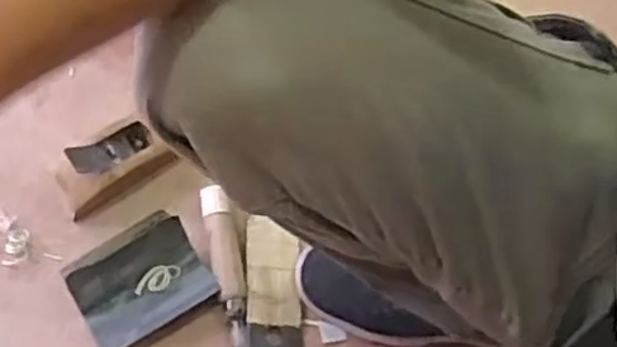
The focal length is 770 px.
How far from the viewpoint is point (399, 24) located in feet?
1.17

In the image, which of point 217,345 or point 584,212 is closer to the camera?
point 584,212

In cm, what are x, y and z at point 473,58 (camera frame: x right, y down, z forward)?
(7.8, -5.5, 37.5)

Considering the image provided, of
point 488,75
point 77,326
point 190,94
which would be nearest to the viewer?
point 190,94

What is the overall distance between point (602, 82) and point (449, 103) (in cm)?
10.5

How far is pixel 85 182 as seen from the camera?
0.70 m

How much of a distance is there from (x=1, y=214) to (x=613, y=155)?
0.54 meters

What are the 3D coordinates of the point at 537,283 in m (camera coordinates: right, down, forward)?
(0.119, 0.057, 0.422)

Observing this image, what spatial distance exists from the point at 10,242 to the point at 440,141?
475 mm

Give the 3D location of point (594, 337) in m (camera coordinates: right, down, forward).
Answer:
(0.155, 0.088, 0.443)

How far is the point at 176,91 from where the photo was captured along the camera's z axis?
12.89 inches

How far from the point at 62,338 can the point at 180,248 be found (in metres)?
0.13

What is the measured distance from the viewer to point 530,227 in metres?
0.40

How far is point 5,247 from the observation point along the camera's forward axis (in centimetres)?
68.8

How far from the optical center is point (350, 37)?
342 millimetres

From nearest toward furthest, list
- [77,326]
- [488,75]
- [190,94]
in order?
[190,94]
[488,75]
[77,326]

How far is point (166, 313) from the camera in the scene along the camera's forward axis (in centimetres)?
68.1

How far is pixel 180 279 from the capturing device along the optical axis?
27.29 inches

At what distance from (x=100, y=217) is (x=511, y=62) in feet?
1.48

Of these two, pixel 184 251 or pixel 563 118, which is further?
pixel 184 251

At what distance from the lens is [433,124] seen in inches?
14.16

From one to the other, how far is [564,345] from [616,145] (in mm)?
125

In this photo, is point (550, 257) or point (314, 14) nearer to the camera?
point (314, 14)
